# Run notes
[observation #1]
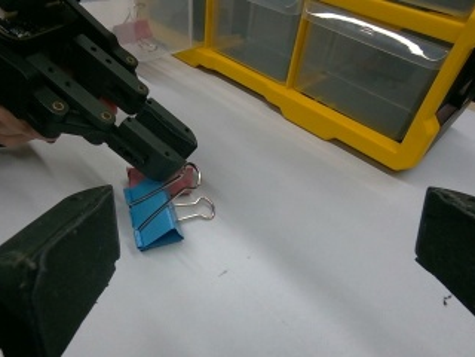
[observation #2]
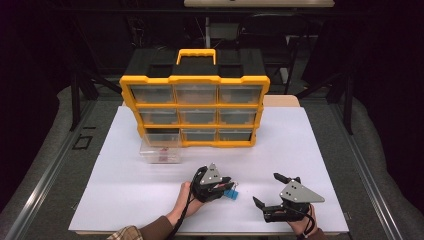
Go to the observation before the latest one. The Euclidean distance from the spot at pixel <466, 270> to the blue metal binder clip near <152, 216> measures 0.155 m.
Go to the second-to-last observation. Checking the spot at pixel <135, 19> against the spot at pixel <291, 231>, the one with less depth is the spot at pixel <291, 231>.
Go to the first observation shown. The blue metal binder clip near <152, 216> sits 0.190 m from the camera.
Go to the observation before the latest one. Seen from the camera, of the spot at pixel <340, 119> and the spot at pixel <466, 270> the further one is the spot at pixel <340, 119>.
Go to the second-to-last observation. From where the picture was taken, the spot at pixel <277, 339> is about 0.161 m away.
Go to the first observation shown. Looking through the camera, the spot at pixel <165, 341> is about 0.155 m away.
